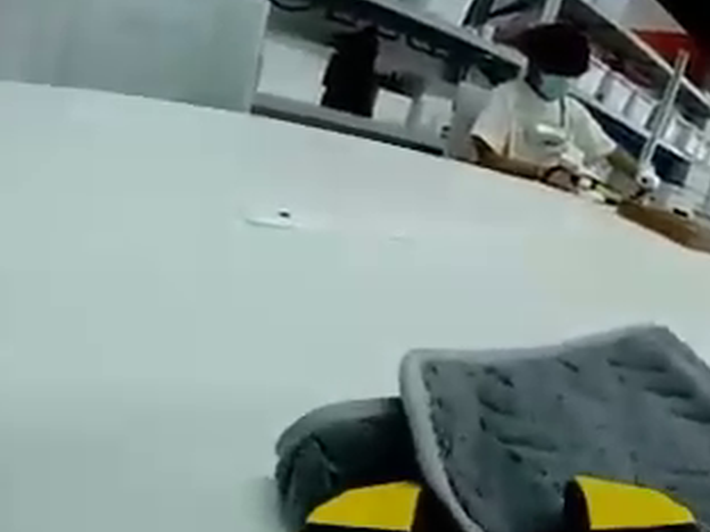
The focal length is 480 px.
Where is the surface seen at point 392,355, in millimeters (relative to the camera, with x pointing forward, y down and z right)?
(227, 43, 17)

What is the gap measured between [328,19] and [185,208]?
264.6cm

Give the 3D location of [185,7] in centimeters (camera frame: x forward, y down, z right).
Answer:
(93.0, -56.1, -42.3)

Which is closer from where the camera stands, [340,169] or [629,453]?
[629,453]

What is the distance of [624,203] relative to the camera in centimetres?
119.9

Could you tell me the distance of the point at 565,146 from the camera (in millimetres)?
1553

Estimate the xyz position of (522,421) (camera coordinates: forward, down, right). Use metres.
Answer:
(0.146, 0.052, 0.053)

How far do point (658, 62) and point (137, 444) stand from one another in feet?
12.66

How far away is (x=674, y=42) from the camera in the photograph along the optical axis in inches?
133.87

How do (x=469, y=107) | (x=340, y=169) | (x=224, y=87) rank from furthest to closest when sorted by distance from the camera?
1. (x=469, y=107)
2. (x=224, y=87)
3. (x=340, y=169)

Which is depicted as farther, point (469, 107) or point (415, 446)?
point (469, 107)

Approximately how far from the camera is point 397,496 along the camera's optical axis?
9.9cm

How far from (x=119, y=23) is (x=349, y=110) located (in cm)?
173.0

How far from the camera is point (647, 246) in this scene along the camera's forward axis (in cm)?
77.3

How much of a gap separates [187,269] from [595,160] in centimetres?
161.7

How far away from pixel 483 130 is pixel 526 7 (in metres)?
1.83

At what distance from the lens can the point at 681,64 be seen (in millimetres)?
2829

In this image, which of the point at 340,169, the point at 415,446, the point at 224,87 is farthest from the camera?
the point at 224,87

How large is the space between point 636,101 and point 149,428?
12.136ft

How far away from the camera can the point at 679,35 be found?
3380mm

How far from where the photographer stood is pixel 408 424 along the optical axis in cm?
12.3

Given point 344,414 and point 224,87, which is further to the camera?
point 224,87

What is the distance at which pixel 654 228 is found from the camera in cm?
108.5
